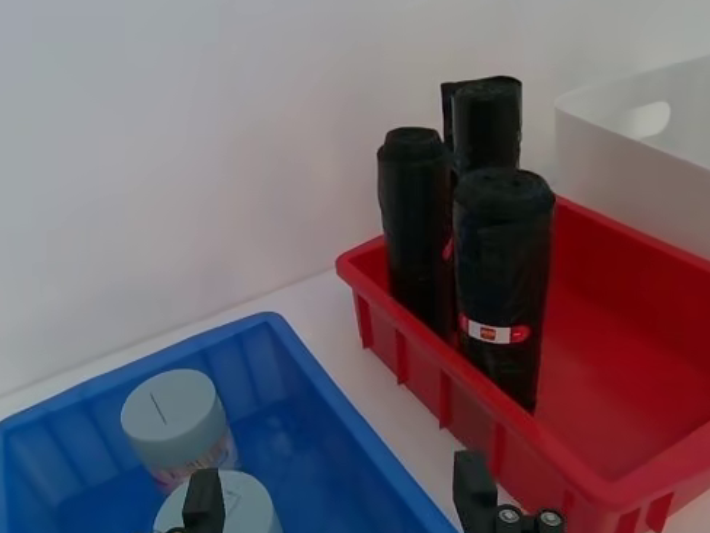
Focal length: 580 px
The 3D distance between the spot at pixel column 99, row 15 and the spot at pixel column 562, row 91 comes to 41 centimetres.
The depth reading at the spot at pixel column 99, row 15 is 35 centimetres.
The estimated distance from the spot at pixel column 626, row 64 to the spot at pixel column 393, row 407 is 43 centimetres.
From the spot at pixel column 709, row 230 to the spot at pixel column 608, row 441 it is 15 centimetres.
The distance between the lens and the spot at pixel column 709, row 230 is 37 centimetres.
